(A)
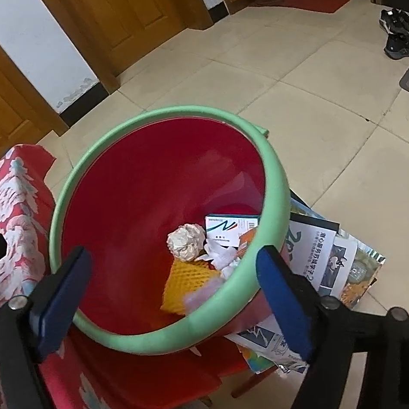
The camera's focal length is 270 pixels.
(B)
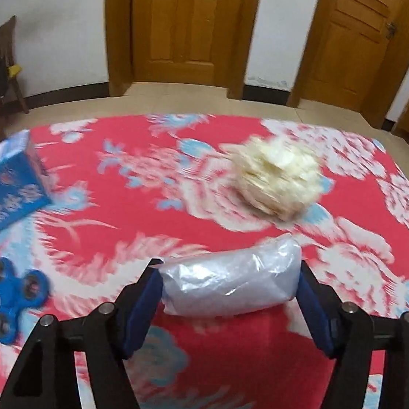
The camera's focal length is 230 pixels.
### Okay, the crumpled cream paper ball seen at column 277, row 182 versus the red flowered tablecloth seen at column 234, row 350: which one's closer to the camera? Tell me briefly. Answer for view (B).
The red flowered tablecloth, by the look of it.

